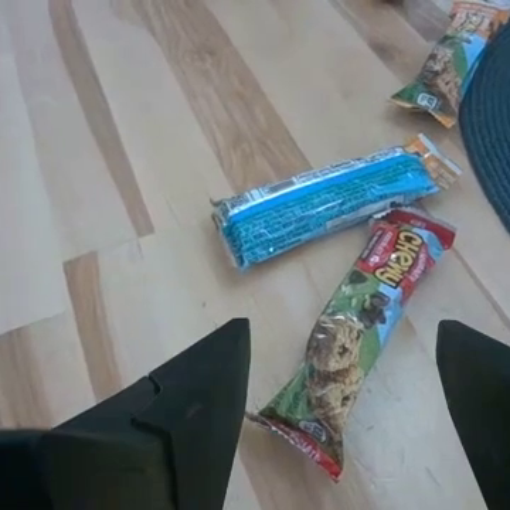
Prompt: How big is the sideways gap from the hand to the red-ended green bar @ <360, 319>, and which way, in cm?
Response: 1.3 centimetres to the right

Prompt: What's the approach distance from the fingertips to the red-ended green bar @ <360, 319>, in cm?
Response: approximately 7.1 centimetres

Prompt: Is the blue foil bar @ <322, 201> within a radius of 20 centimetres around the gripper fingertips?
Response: yes

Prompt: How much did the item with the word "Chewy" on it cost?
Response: The photo doesn't show a price, so I can't tell what it cost.

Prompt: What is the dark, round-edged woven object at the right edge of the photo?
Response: A woven mat, likely a placemat

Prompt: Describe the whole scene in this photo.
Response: Several wrapped snack bars lie on a light wood-plank surface, with part of a dark woven round mat at the right edge. Black gripper fingers reach in from the bottom left and the right side.

